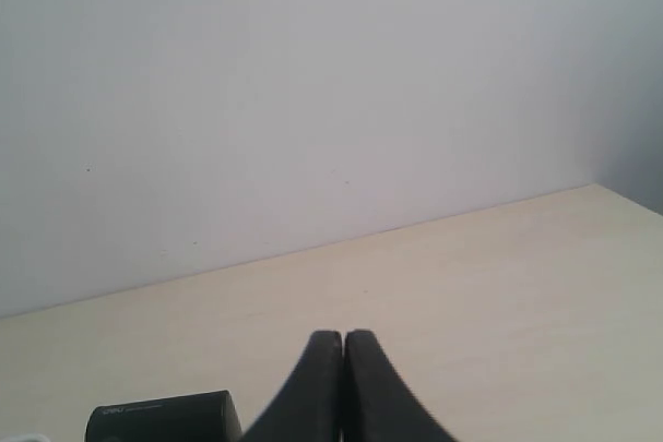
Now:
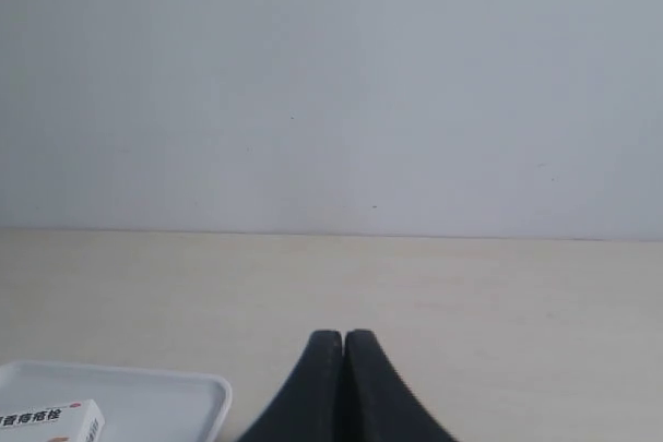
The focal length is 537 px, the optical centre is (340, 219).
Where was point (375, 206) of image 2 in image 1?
[194, 241]
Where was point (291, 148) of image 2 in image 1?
[92, 200]
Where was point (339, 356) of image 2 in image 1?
on the gripper
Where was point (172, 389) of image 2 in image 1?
out of view
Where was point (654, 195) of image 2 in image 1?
[430, 176]
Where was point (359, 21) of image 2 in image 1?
[133, 61]
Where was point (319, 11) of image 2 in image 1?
[90, 57]
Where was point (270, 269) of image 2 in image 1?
[91, 327]
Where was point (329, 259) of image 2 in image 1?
[155, 302]
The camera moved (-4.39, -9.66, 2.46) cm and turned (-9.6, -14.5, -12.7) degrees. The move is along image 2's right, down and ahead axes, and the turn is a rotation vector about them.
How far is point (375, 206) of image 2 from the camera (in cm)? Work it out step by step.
Same point in image 1: (194, 241)
Lens distortion: small
Without the rotation = (194, 241) rotated by (9.6, 14.5, 12.7) degrees = (340, 135)
Parallax in y = 135 - 206 = -71 px
Pixels from centre = 135 - 219 = -84 px
Depth = (focal length * move down - pixels from centre * move ahead) / parallax = (537 * (-9.66) - (-84) * 2.46) / (-71) = (-5187.42 - (-206.64)) / (-71) = -4980.78 / (-71) = 70.2 cm
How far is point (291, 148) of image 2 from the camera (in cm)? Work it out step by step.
Same point in image 1: (92, 200)
Lens distortion: small
Without the rotation = (92, 200) rotated by (9.6, 14.5, 12.7) degrees = (257, 76)
Parallax in y = 76 - 148 = -72 px
Pixels from centre = 76 - 219 = -143 px
Depth = (focal length * move down - pixels from centre * move ahead) / parallax = (537 * (-9.66) - (-143) * 2.46) / (-72) = (-5187.42 - (-351.78)) / (-72) = -4835.64 / (-72) = 67.2 cm
